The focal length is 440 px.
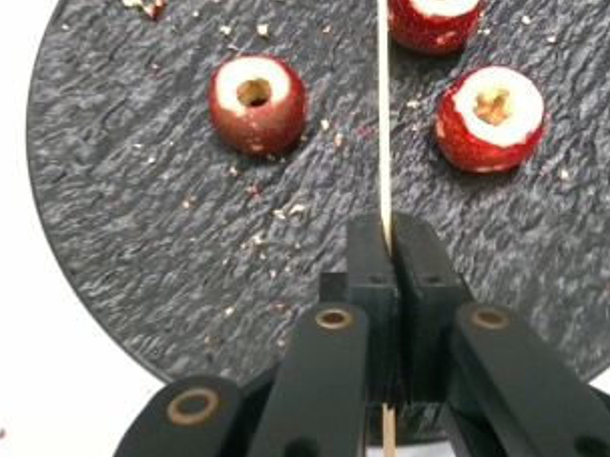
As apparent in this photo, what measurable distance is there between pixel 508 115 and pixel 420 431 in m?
0.09

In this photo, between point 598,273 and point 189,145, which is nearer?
point 598,273

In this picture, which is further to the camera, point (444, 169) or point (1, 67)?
point (1, 67)

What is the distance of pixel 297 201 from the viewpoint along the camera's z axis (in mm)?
135

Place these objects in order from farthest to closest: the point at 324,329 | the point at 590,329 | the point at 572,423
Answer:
the point at 590,329 → the point at 324,329 → the point at 572,423

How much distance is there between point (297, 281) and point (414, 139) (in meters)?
0.06

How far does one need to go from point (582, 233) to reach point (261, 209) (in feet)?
0.31

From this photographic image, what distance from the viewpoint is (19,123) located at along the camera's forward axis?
0.16 metres

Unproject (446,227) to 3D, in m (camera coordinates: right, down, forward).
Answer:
(0.043, 0.000, 0.129)

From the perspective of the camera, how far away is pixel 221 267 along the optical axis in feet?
0.42

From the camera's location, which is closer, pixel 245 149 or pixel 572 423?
pixel 572 423

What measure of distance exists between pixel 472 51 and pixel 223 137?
0.09m

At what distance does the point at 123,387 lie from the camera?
13.6 cm

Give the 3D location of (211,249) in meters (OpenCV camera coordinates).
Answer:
(-0.027, 0.006, 0.130)

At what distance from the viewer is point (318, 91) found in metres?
0.14

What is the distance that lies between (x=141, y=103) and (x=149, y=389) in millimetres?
90

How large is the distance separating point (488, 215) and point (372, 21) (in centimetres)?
7.9

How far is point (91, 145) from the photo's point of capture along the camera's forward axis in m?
0.14

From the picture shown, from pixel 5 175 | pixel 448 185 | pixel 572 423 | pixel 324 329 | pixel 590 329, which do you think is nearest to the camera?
pixel 572 423

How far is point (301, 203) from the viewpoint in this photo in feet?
0.44

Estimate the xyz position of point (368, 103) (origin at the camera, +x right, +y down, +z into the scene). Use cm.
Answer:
(2.1, -4.2, 14.3)

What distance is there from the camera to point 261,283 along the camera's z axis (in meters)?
0.13

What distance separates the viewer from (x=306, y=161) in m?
0.14
